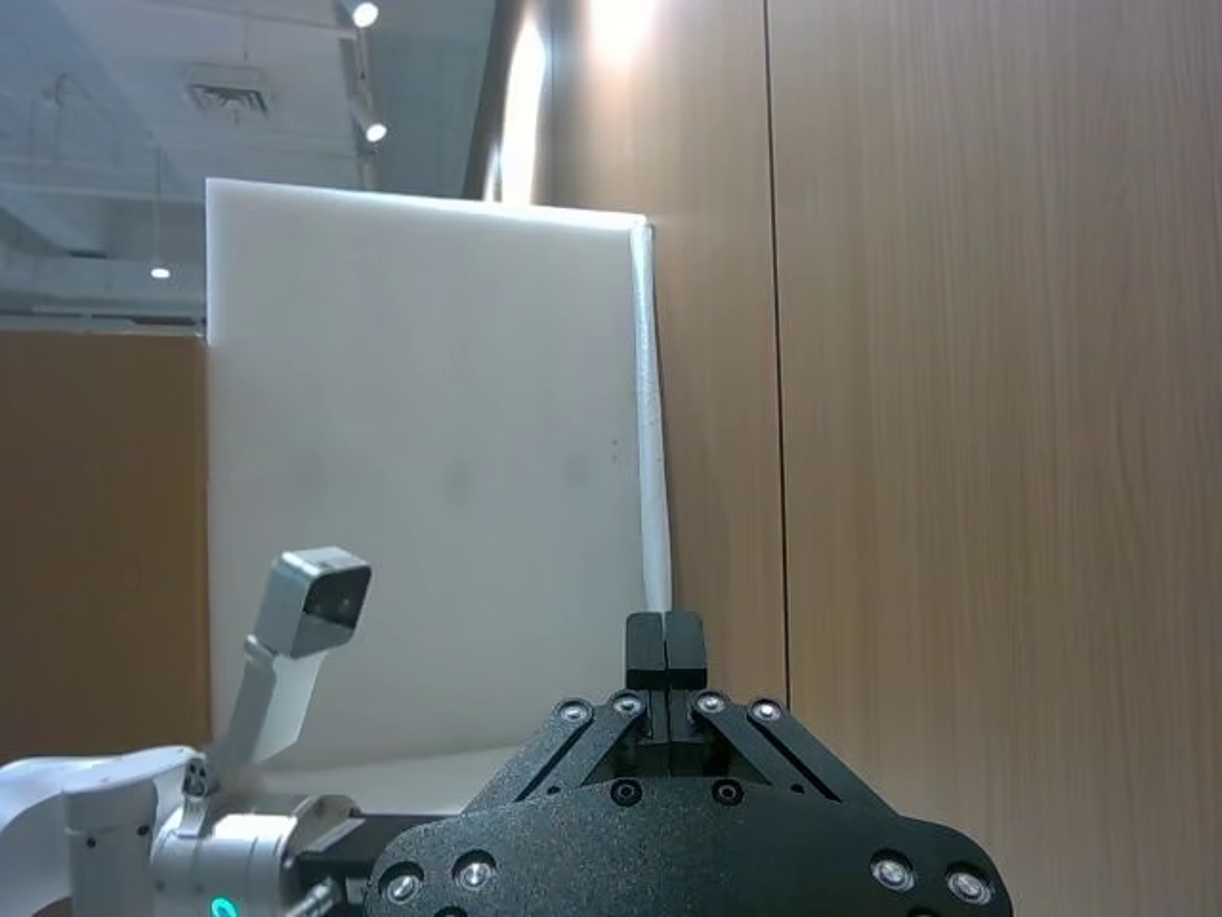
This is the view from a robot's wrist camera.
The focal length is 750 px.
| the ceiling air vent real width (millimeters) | 296 |
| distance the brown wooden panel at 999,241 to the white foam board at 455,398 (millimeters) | 638 |
